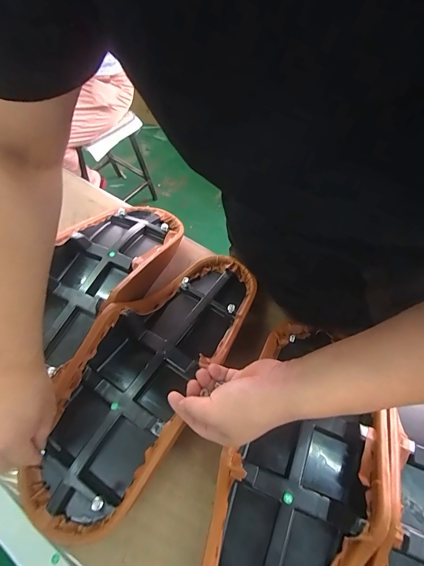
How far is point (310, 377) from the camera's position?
11.47 inches

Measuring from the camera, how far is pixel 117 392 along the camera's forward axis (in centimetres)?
45.7

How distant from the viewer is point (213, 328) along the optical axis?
21.06 inches

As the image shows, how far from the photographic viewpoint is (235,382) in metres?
0.318

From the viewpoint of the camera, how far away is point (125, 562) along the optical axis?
0.408 m

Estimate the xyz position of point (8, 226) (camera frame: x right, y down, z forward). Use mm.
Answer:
(-205, -57, 327)

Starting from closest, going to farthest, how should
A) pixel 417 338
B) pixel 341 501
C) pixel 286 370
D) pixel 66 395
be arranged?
1. pixel 417 338
2. pixel 286 370
3. pixel 341 501
4. pixel 66 395

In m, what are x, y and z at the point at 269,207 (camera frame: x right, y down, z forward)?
(0.087, -0.114, 0.492)

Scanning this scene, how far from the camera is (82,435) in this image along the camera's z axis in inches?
17.91

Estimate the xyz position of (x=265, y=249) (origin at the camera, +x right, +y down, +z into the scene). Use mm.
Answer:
(83, -52, 506)

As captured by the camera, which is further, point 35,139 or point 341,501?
point 341,501

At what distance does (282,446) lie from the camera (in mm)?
437

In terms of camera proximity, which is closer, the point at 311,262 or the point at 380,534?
the point at 380,534

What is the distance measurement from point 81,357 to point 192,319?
0.573ft

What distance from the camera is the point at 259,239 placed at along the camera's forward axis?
0.508 meters

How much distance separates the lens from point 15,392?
0.335 metres

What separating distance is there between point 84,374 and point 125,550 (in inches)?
8.97

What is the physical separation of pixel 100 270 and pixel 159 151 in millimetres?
1760

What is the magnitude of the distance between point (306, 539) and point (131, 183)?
1954 millimetres

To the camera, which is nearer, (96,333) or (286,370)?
(286,370)

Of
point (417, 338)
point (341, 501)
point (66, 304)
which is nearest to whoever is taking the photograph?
point (417, 338)

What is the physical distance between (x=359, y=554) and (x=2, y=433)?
0.385m

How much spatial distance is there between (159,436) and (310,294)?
10.82 inches
